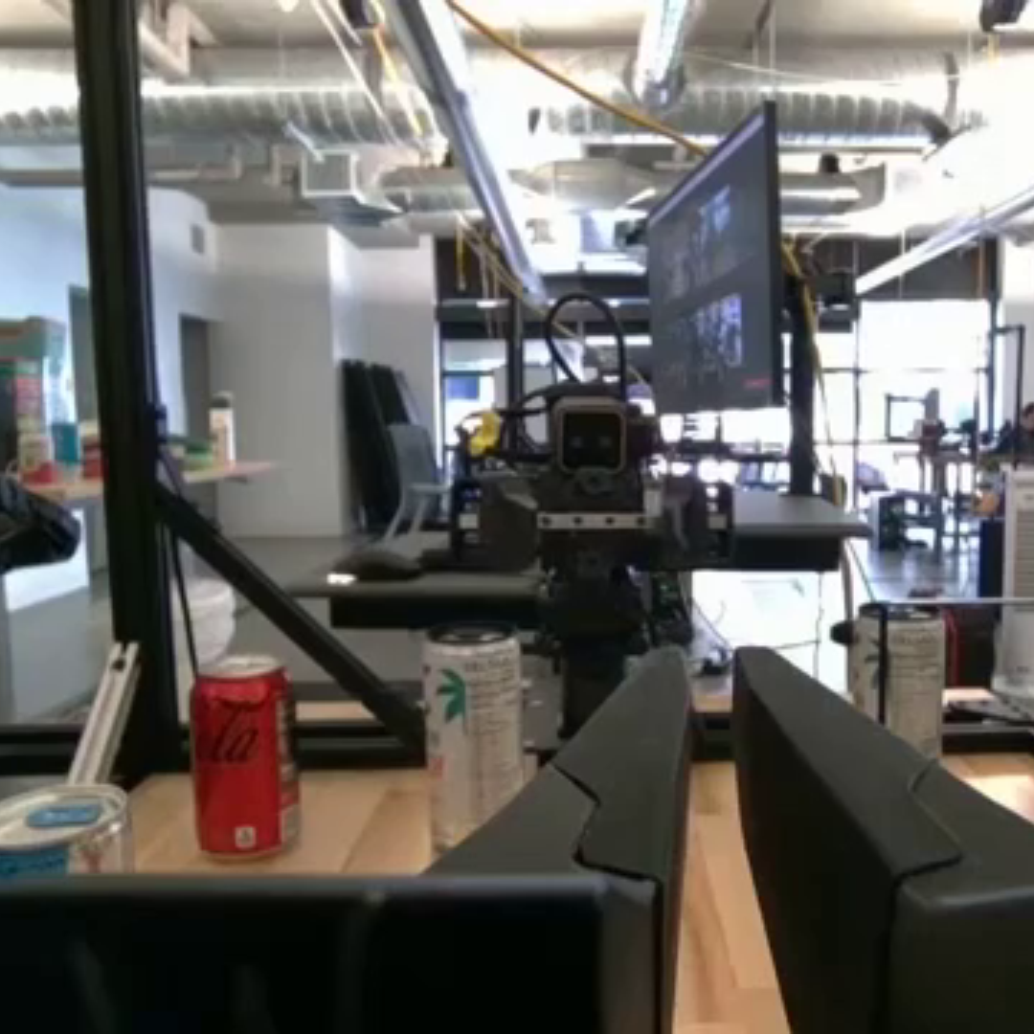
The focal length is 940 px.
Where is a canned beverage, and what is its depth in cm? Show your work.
Location: (245, 771)
Endpoints: (237, 655), (251, 856)
Span in pixels = sqrt((251 - 237)**2 + (856 - 655)**2) = 201 px
True span ~ 12.7 cm
Distance from the camera = focal length * true span / span in pixels = 940 * 12.7 / 201 = 59.4 cm
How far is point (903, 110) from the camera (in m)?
4.25
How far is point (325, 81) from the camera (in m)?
4.17
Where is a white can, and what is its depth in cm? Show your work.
Location: (469, 659)
Endpoints: (429, 739), (521, 734)
Span in pixels = sqrt((521 - 429)**2 + (739 - 734)**2) = 92 px
True span ~ 5.4 cm
Distance from the camera = focal length * true span / span in pixels = 940 * 5.4 / 92 = 55.2 cm
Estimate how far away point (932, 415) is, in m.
5.07
